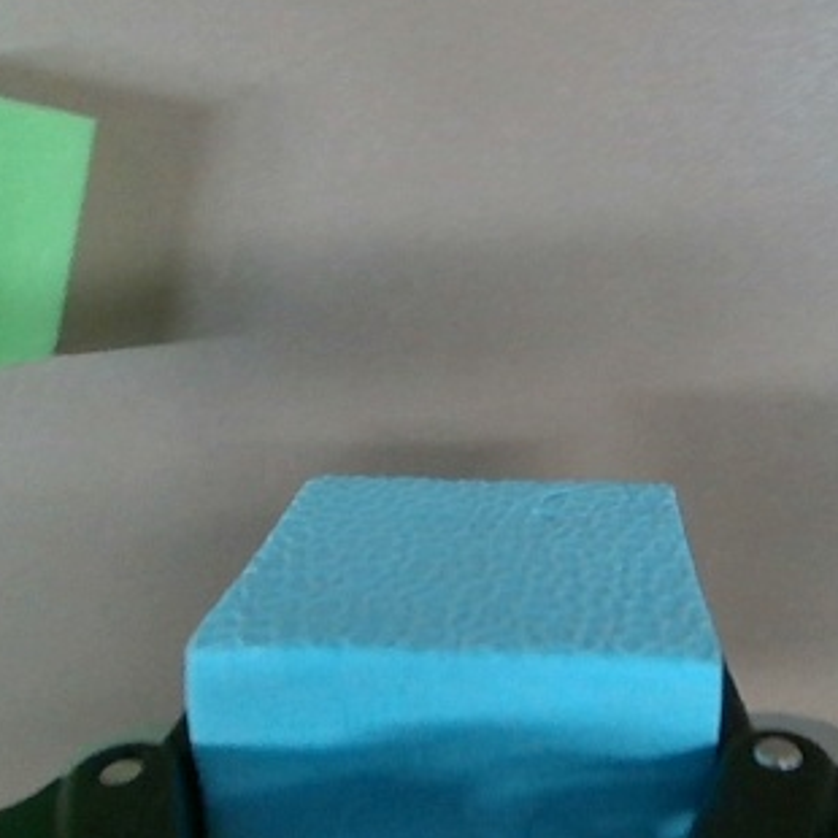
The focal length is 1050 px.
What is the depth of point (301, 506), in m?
0.156
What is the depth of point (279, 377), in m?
0.253
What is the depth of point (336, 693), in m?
0.115
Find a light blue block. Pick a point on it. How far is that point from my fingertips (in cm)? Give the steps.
Where the fingertips would meet: at (481, 652), depth ≈ 16.4 cm
Light blue block: at (455, 685), depth ≈ 11.5 cm
Ahead = object depth - fingertip depth = 11.5 - 16.4 = -4.9 cm
Right of the fingertips ≈ 0.0 cm
Down from the fingertips ≈ -1.4 cm
Distance = √(ahead² + right² + down²) = √((-4.9)² + 0.0² + (-1.4)²) = 5.1 cm
